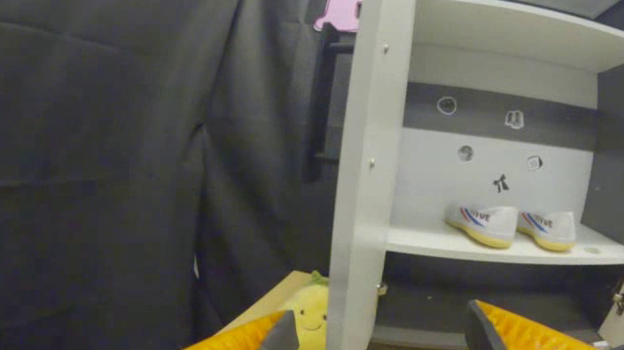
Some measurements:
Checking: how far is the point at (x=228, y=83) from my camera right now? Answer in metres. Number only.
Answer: 0.814
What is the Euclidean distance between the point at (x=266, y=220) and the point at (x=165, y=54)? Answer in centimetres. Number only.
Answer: 53.7
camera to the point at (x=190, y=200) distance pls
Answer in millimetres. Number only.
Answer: 800
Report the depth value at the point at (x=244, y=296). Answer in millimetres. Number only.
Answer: 869
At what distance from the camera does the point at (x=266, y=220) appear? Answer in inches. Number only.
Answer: 32.4
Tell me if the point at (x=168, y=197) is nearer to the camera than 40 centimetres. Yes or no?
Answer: No
